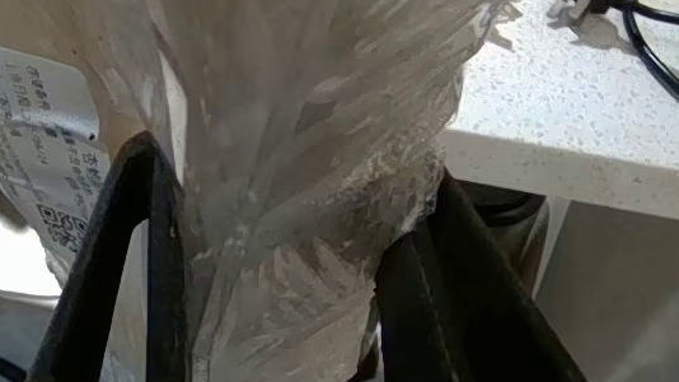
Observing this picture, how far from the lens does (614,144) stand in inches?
18.55

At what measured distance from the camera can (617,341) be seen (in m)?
0.838

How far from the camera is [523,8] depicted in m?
0.538

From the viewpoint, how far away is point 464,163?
474 millimetres

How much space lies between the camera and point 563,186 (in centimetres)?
47.8

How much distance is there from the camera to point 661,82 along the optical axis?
1.666 feet

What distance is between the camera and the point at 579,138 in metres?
0.470

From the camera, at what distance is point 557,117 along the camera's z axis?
0.478m

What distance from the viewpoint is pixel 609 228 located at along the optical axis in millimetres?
933
